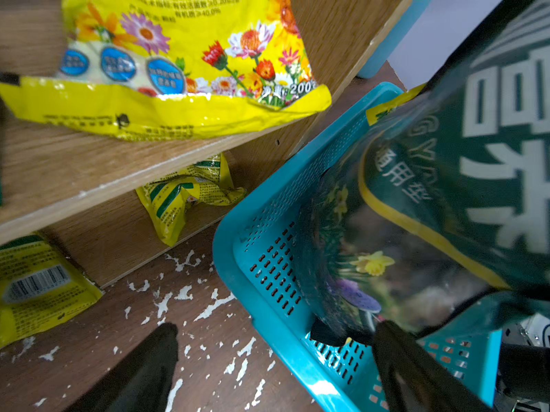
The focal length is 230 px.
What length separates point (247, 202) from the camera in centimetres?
17.7

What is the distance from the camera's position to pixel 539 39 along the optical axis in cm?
8.3

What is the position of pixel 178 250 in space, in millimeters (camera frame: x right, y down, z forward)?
(-102, 43, 243)

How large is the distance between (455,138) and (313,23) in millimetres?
101

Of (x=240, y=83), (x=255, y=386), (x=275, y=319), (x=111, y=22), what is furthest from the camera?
(x=255, y=386)

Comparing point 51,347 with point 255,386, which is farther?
point 255,386

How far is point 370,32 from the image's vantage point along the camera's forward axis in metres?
0.120

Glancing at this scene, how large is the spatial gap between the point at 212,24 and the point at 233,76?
2.1cm

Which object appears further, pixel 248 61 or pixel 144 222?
pixel 144 222

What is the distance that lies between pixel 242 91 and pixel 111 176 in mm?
60

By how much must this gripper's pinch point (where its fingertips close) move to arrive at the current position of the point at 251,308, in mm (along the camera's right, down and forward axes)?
(-14, 14, 58)

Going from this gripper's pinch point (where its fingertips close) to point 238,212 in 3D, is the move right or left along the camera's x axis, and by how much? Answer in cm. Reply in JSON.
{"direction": "left", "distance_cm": 2.6}

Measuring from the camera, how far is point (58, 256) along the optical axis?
0.181 metres

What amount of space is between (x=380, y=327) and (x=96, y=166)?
0.406 ft

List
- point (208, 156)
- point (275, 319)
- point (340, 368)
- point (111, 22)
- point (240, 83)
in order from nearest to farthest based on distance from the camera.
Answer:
1. point (111, 22)
2. point (240, 83)
3. point (208, 156)
4. point (275, 319)
5. point (340, 368)

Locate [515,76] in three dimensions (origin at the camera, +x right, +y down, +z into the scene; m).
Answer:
(0.091, -0.046, 0.088)

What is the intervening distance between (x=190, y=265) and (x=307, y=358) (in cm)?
14.4

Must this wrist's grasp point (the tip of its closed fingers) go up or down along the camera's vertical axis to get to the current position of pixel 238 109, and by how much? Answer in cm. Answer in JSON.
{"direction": "up", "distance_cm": 8.5}

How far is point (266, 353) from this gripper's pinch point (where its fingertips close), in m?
0.173

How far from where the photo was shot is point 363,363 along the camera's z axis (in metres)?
0.276

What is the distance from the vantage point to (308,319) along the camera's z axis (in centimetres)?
26.9

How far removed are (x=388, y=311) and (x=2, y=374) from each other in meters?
0.278

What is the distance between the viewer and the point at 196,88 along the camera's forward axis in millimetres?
91

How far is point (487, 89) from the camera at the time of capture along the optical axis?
3.81 inches

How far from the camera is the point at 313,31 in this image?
142 mm

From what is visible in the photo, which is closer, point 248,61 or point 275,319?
point 248,61

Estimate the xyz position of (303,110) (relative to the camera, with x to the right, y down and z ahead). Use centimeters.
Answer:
(1.3, -4.1, 10.5)
